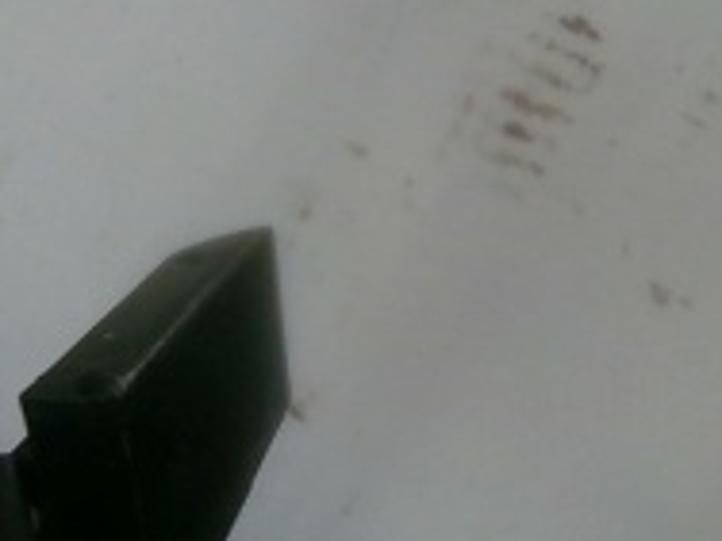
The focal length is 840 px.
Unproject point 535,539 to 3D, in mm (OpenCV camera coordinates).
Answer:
(66, 101, 310)

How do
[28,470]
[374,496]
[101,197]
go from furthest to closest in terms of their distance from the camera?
[101,197] > [374,496] > [28,470]

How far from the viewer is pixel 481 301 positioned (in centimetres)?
31.2

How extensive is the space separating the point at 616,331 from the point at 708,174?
6.7 centimetres

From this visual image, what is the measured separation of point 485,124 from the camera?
0.309m

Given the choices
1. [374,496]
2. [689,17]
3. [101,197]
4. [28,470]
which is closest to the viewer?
[28,470]

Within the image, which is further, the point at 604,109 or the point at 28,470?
the point at 604,109

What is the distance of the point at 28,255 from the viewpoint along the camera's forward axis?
0.356 meters

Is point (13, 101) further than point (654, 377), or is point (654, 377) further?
point (13, 101)

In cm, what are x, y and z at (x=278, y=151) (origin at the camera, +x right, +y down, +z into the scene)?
(-3.0, -4.6, 32.9)

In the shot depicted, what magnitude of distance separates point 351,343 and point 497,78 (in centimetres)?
11.5

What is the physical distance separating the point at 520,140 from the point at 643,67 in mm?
53

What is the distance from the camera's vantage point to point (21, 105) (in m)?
0.355

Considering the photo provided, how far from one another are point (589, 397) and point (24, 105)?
0.817 ft

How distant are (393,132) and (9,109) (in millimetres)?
155

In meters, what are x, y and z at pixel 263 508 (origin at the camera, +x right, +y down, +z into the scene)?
(-0.036, 0.092, 0.335)

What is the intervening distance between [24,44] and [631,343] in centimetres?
26.5

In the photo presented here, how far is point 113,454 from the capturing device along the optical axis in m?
0.073

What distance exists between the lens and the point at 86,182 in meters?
0.349

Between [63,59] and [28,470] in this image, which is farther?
[63,59]

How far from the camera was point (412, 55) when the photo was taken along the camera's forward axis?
1.034 ft

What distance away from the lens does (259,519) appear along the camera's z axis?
336 millimetres

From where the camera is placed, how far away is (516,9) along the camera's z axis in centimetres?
30.5
